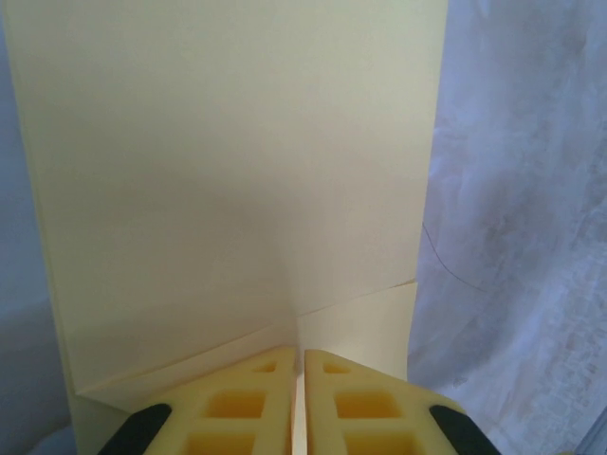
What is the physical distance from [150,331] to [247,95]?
0.048 meters

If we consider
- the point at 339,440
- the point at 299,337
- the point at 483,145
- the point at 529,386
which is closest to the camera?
the point at 339,440

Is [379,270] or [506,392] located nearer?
[379,270]

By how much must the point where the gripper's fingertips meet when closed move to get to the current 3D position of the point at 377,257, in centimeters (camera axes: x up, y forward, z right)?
(2.7, 1.2, 2.2)

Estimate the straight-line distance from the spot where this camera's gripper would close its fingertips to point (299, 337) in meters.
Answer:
0.007

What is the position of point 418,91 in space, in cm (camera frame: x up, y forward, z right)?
(3.7, 10.0, 3.3)

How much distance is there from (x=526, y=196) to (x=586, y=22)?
7.6 cm

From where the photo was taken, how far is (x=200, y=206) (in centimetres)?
6.9

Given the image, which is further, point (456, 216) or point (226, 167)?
point (456, 216)

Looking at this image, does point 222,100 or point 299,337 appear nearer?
point 222,100

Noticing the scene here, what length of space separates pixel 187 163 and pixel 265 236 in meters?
0.023

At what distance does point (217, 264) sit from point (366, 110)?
1.98 inches

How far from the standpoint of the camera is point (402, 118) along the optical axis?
0.322 ft

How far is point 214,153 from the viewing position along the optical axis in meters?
0.068

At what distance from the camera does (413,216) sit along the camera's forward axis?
0.368 feet

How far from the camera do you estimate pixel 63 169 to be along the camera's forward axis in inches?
2.14

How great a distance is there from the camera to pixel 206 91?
0.065 m

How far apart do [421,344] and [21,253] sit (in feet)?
0.405

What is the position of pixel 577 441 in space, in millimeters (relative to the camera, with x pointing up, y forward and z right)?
(-224, 394, 298)

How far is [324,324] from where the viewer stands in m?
0.099

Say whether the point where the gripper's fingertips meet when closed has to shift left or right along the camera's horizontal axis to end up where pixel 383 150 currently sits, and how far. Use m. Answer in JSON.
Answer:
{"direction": "right", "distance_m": 0.022}

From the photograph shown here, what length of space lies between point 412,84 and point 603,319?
0.355 metres

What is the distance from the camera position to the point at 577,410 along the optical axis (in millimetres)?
352

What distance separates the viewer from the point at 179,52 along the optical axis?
0.060m

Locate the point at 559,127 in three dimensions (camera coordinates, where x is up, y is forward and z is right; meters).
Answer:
(0.046, 0.164, 0.116)

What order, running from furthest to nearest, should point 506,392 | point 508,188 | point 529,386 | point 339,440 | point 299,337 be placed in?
point 529,386, point 506,392, point 508,188, point 299,337, point 339,440

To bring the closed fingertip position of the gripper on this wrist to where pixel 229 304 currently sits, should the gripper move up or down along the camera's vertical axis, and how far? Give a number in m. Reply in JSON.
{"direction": "up", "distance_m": 0.019}
